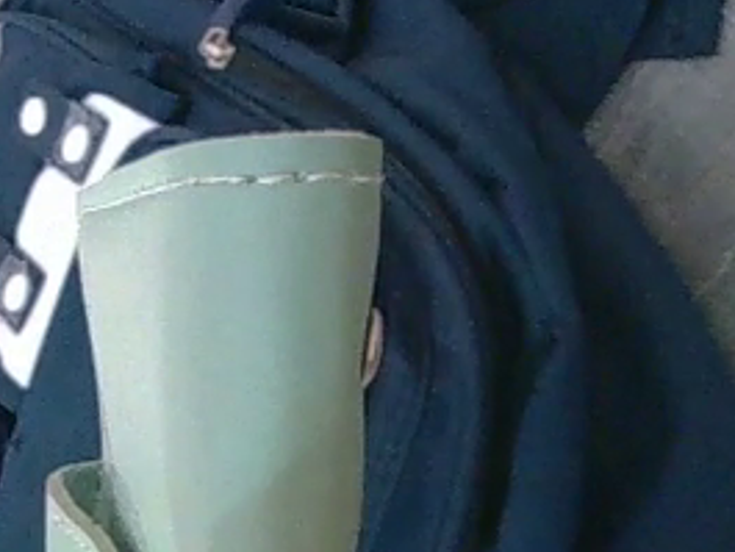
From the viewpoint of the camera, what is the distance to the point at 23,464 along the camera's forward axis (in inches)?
14.01

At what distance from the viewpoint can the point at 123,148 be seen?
36.6 centimetres

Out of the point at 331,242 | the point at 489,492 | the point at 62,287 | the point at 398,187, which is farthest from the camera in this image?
the point at 62,287

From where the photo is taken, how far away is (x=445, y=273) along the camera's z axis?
9.71 inches

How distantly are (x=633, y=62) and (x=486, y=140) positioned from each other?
0.198ft

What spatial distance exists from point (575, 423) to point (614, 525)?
0.96 inches

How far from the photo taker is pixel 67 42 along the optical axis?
0.420 m

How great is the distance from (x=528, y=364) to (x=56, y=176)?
0.741 feet

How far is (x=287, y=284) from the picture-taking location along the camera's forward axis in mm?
79

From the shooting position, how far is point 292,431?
8.0 cm

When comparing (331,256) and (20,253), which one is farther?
(20,253)

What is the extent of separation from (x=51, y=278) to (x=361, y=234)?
322 mm

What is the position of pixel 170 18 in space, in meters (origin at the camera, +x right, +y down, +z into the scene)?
(-0.070, -0.091, 0.387)

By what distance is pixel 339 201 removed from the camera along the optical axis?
3.14 inches

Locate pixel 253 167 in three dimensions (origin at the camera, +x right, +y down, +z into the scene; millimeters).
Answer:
(-8, -8, 79)

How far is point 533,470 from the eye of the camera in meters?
0.226

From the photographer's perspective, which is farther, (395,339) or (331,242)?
(395,339)

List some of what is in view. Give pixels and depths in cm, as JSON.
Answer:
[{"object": "pale green pouch", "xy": [228, 417], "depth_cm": 8.0}]
